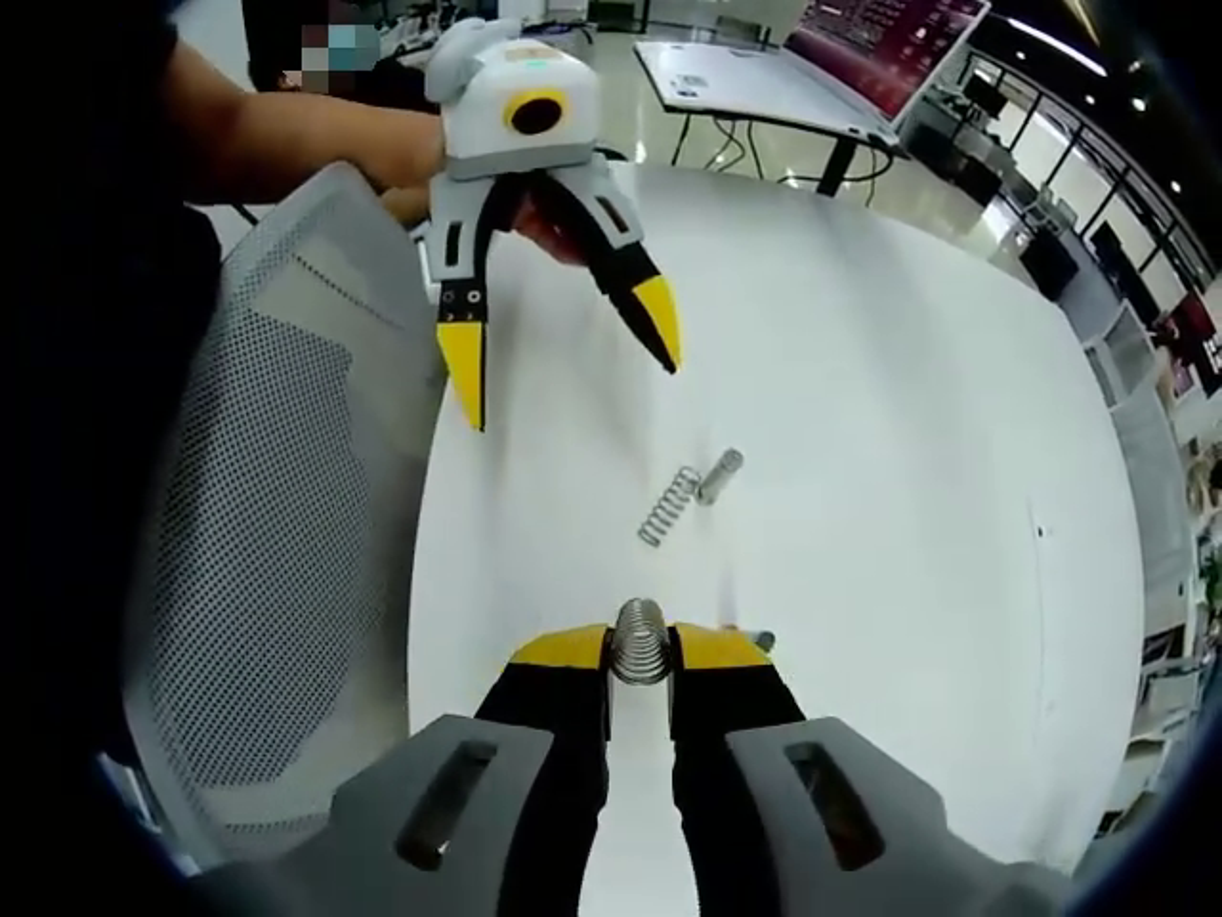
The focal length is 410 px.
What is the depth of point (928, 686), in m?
0.199
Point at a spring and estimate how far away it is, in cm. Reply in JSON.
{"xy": [673, 501], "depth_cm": 24.8}
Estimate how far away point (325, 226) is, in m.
0.169
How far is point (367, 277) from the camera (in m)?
0.214
